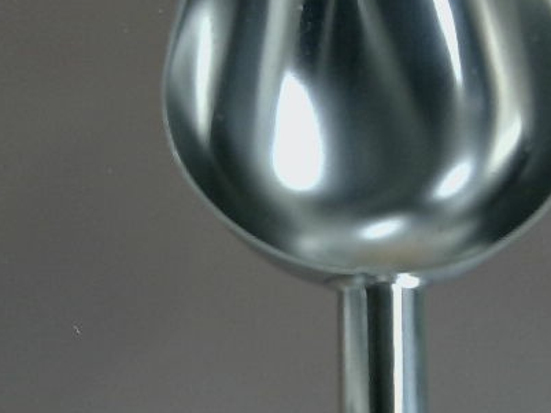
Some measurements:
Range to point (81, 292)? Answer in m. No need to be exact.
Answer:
approx. 0.39 metres
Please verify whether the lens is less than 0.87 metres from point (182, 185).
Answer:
yes
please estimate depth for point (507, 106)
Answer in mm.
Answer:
approx. 146 millimetres
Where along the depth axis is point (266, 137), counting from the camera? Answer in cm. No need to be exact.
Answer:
approx. 15 centimetres
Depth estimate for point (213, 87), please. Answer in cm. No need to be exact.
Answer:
approx. 15 centimetres
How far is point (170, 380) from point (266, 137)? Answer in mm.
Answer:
approx. 269 millimetres
